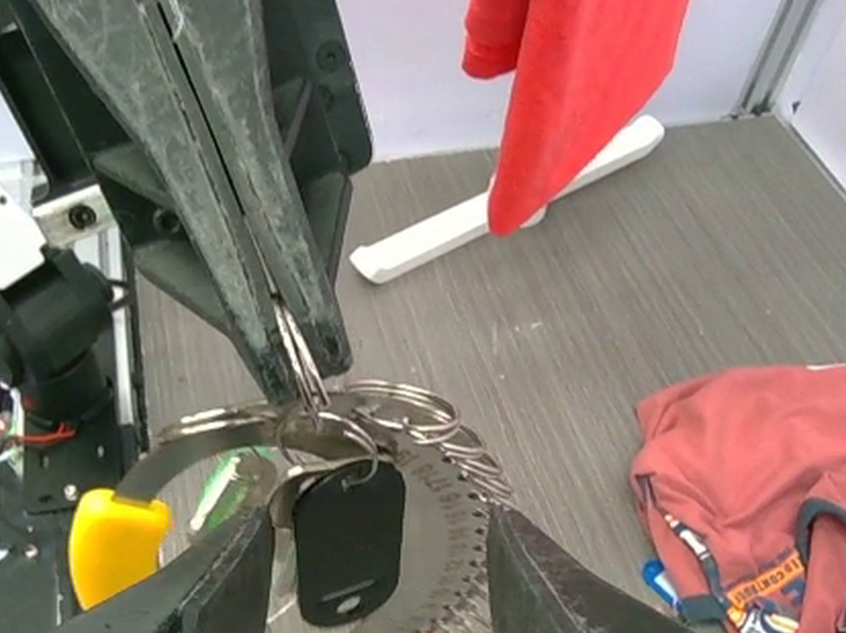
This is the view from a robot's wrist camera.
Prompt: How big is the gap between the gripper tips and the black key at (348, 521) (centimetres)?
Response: 0.6

